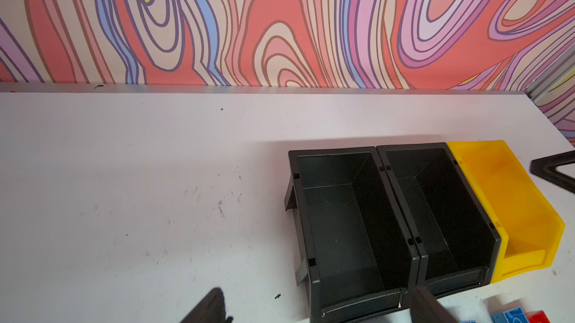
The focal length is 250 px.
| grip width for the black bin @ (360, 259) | 12.0 centimeters. |
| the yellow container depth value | 36.8 centimeters. |
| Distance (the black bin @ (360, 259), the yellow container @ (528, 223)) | 26.6 centimeters. |
